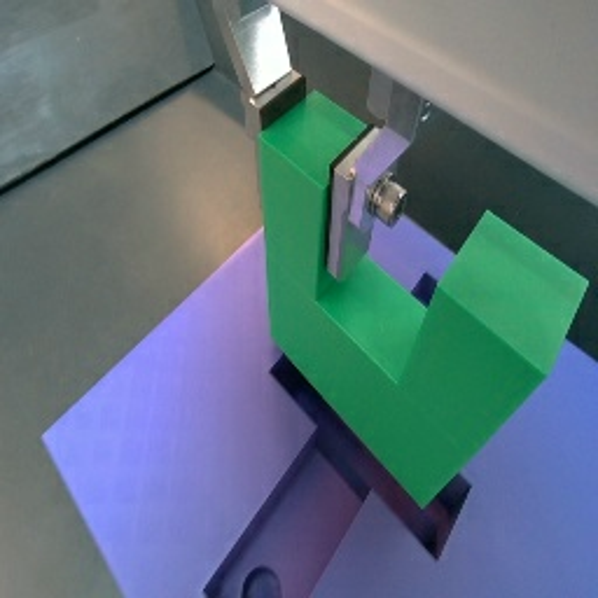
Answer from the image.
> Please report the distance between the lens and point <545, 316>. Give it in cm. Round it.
Approximately 9 cm.
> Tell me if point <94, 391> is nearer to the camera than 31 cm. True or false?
True.
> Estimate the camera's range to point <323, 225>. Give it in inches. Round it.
Approximately 5 in.
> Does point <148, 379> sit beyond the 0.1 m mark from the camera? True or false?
True.
